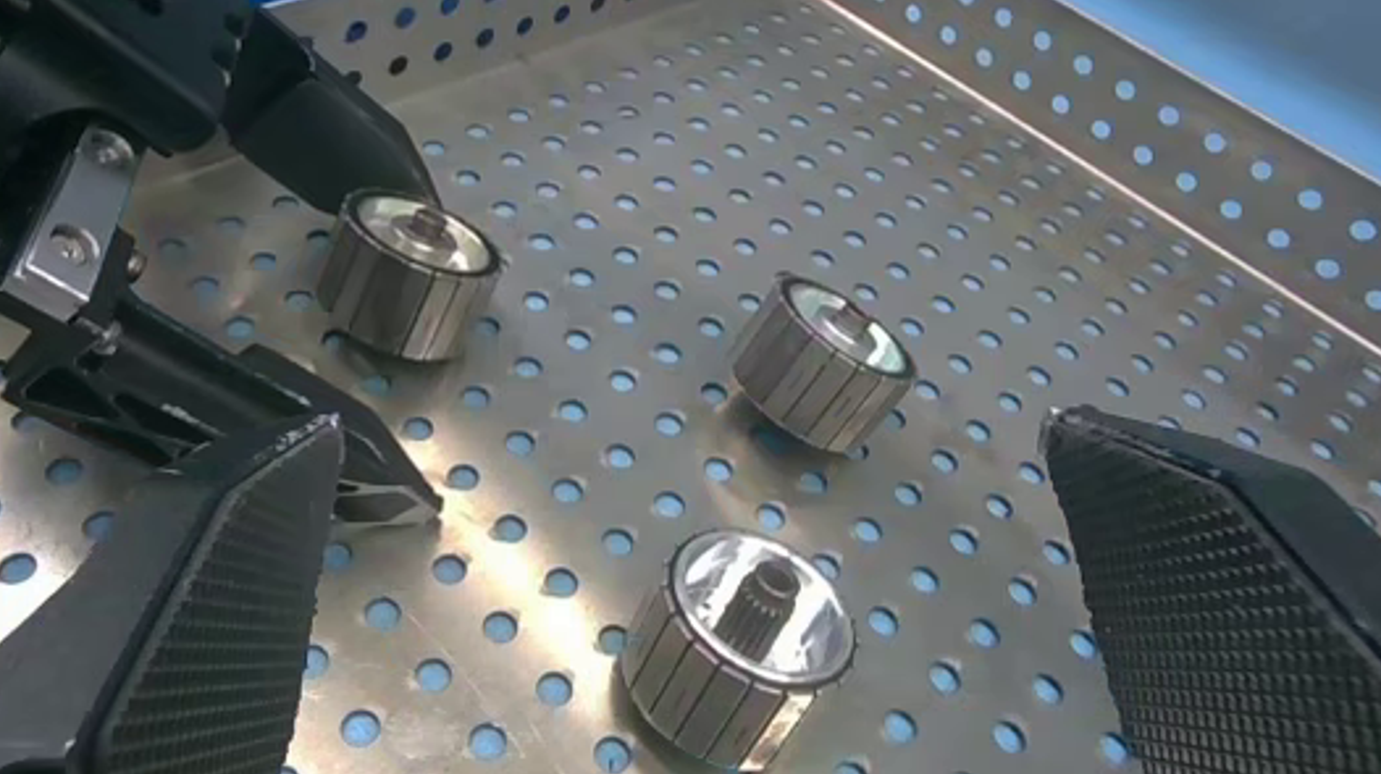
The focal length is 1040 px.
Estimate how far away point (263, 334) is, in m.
0.233
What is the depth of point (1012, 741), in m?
0.201
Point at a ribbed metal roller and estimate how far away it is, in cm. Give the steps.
Location: (744, 633)
Edge pixels: (652, 594), (813, 701)
Size in pixels = sqrt((813 - 652)**2 + (701 - 594)**2) = 193 px
Physical size ~ 3.1 cm
Distance from the camera = focal length * physical size / size in pixels = 1040 * 3.1 / 193 = 16.7 cm
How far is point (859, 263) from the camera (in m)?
0.293
